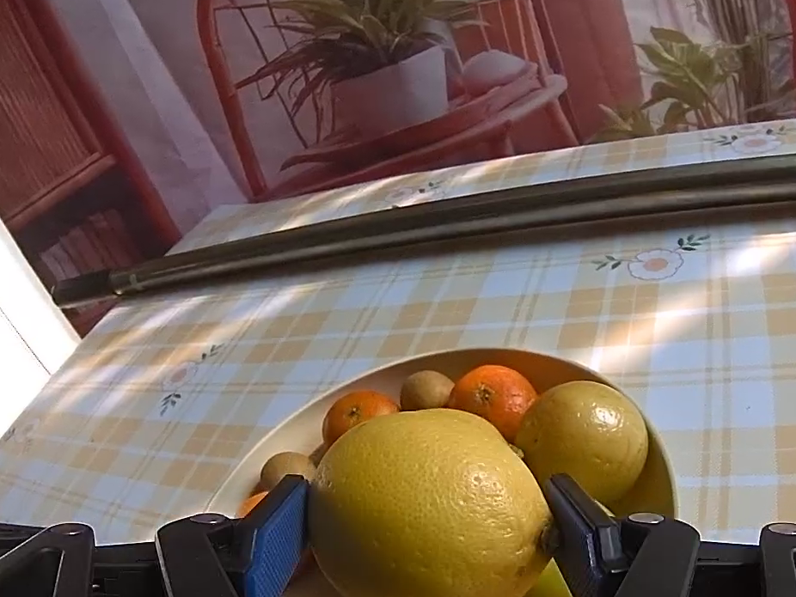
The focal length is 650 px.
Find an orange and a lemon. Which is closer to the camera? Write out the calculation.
Orange: pixel (498, 395), depth ≈ 25.1 cm
Lemon: pixel (425, 515), depth ≈ 11.3 cm
Comparison: 11.3 < 25.1
Answer: lemon
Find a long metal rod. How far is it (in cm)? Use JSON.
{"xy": [230, 263], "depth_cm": 51.3}
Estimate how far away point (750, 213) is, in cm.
33.9
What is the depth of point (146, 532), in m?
0.31
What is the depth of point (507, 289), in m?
0.37
